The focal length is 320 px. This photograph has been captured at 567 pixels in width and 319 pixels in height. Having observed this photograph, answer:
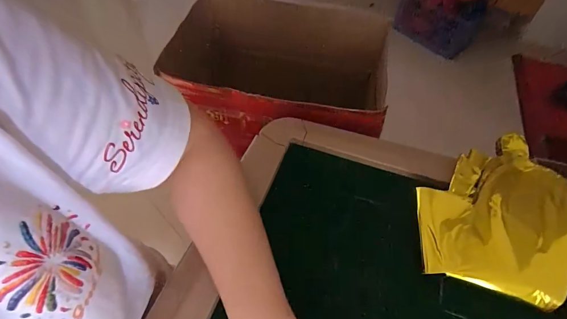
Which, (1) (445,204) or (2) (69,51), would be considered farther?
(1) (445,204)

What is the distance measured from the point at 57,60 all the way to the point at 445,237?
371mm

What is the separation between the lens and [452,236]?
0.35m

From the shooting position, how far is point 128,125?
227mm

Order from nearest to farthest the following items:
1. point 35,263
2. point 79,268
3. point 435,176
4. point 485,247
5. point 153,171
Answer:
point 35,263
point 79,268
point 153,171
point 485,247
point 435,176

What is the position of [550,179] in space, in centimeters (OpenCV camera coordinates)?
(32.8, 2.5, 37.8)

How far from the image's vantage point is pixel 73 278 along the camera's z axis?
0.22 metres

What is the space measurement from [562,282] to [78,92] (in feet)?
1.52

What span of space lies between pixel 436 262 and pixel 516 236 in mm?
104

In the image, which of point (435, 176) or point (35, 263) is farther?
point (435, 176)

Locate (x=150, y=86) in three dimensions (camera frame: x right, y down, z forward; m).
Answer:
(-0.102, -0.056, 0.257)

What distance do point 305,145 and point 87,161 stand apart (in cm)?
28.6

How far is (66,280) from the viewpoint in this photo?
0.21 m

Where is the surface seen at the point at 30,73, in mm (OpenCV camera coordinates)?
(-133, -45, 179)

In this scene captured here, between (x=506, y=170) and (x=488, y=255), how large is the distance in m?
0.12

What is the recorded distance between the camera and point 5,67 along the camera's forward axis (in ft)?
0.55

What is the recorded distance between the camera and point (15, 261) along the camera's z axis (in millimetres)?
185

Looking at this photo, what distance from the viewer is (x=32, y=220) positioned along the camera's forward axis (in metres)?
0.19

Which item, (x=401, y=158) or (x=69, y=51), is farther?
(x=401, y=158)

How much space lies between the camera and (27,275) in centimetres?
19.1

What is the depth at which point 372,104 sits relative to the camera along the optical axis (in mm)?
489

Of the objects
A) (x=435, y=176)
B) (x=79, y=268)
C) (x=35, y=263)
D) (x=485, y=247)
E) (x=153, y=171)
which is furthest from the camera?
(x=435, y=176)

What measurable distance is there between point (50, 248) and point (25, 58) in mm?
109
